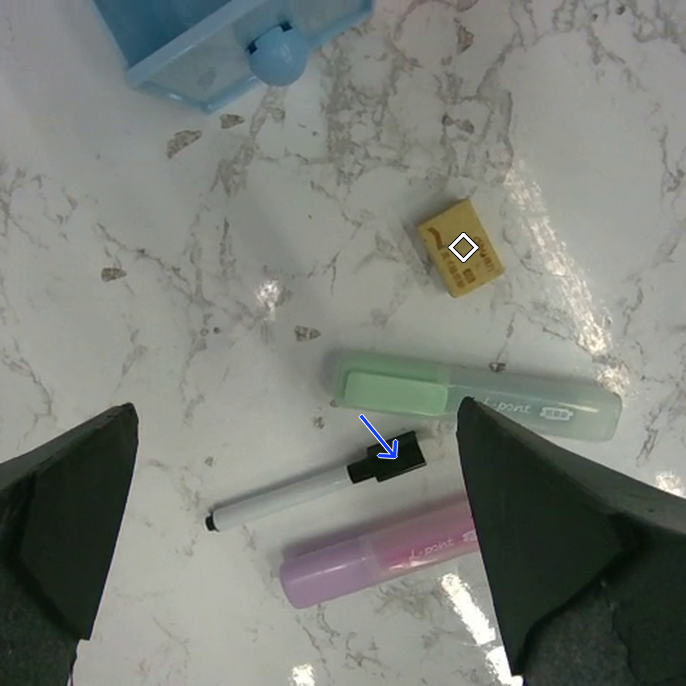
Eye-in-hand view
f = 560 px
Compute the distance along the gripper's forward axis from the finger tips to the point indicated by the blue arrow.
3.6 centimetres
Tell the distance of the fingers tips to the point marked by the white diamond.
10.6 centimetres
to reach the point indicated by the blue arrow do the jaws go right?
yep
